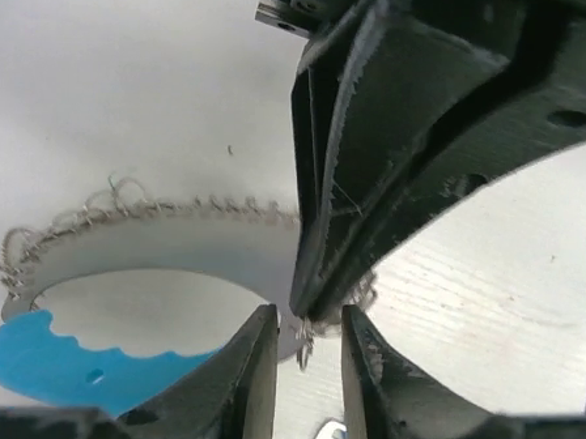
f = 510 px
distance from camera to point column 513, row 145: 0.098 m.
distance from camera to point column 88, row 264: 0.260 m.
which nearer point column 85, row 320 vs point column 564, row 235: Point column 85, row 320.
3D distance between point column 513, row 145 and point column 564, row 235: 0.255 m.
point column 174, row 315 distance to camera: 0.269 m.
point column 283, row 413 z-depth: 0.266 m.
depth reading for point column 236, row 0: 0.318 m.
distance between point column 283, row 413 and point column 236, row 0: 0.243 m.
